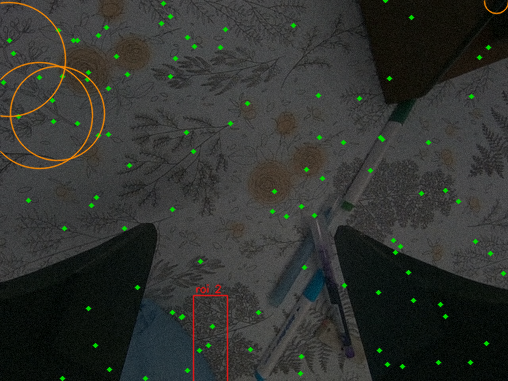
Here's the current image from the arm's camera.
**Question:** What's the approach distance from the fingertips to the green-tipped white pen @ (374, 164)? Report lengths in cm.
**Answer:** 12.2 centimeters

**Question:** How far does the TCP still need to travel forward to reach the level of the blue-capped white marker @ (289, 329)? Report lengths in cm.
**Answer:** 0.7 centimeters

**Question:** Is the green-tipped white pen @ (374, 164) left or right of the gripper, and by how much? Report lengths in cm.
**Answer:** right 11.6 centimeters

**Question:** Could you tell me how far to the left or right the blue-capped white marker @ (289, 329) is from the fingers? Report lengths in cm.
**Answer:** right 4.0 centimeters

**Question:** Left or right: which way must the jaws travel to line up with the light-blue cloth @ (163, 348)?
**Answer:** left

